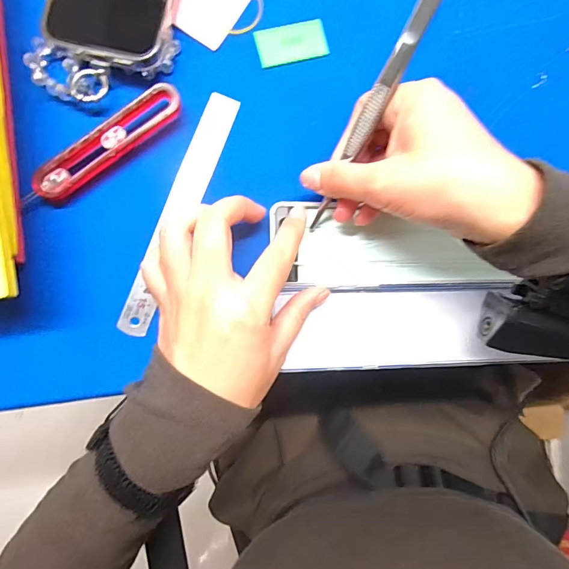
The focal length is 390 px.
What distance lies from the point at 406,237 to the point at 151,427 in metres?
0.200

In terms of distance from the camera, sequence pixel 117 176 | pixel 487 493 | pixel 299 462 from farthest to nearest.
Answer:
pixel 299 462
pixel 487 493
pixel 117 176

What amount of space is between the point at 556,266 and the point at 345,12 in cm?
22.2

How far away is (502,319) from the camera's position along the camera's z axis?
0.218 metres

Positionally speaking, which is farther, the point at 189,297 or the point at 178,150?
the point at 178,150

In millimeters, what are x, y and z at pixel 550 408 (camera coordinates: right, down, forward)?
(631, 294, 925)

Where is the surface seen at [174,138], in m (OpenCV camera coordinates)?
(-0.076, -0.102, 0.270)

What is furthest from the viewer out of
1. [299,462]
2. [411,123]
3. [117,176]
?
[299,462]

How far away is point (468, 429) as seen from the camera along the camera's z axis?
406mm

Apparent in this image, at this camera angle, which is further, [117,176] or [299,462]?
[299,462]

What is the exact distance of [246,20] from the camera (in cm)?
27.1

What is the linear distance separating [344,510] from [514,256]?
0.662 feet

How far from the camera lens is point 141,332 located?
256 mm

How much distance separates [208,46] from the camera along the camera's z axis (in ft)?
0.876

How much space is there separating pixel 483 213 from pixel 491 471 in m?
0.306

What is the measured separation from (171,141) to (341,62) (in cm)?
13.2

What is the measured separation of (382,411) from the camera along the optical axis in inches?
16.61

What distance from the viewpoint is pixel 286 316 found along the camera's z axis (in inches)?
9.55

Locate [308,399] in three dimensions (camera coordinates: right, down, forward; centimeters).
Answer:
(2.6, 12.8, 43.3)

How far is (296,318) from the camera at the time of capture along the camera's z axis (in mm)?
245

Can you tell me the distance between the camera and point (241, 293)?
20.4 cm

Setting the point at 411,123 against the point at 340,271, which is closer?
the point at 411,123

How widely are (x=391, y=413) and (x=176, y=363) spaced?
0.290 metres
